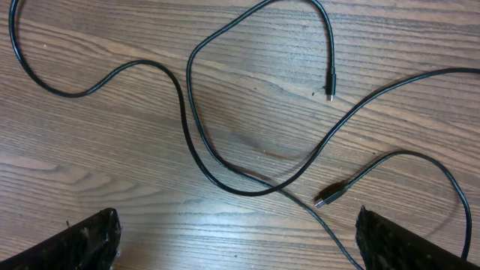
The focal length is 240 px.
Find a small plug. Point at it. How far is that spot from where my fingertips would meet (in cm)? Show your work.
Where the fingertips would meet: at (238, 221), depth ≈ 9.5 cm
Small plug: at (335, 190), depth ≈ 29.5 cm
Ahead = object depth − fingertip depth = 29.5 − 9.5 = 20.0 cm
Right of the fingertips ≈ 11.6 cm
Down from the fingertips ≈ 3.2 cm
Straight-line distance = √(ahead² + right² + down²) = √(20.0² + 11.6² + 3.2²) = 23.3 cm
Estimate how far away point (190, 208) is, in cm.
31.0
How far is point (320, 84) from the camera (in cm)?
27.1
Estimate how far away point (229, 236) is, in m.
0.318
